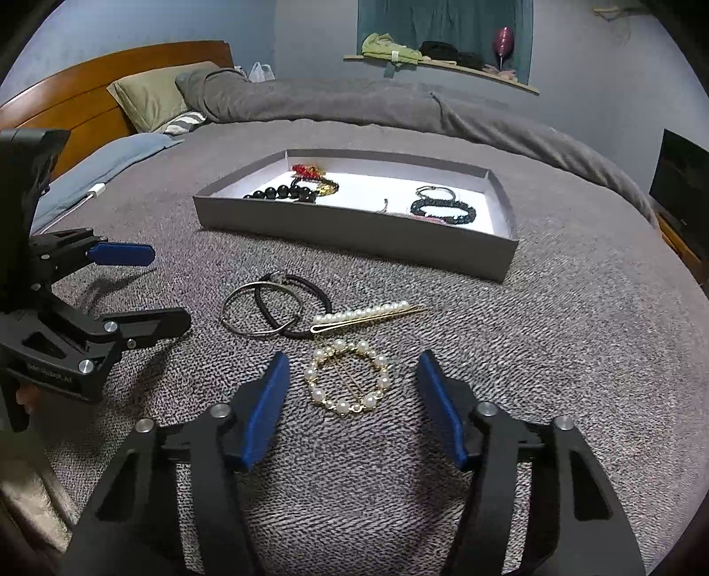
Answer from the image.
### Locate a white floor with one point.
There isn't a white floor in this view.

### What depth does the camera see the grey tray near (x=354, y=231) at? Answer in a sentence.
As far as I can tell, the grey tray near (x=354, y=231) is 195 mm from the camera.

### Can you tell if point (x=305, y=274) is closer to the camera than point (x=350, y=396)?
no

### How far off is point (x=292, y=269) from whoever took this picture? Answer in a sentence.
The camera sees point (x=292, y=269) at a depth of 189 mm.

### Quick one: depth of the pearl hair pin near (x=364, y=312)? Answer in a sentence.
The distance from the camera to the pearl hair pin near (x=364, y=312) is 151 mm.

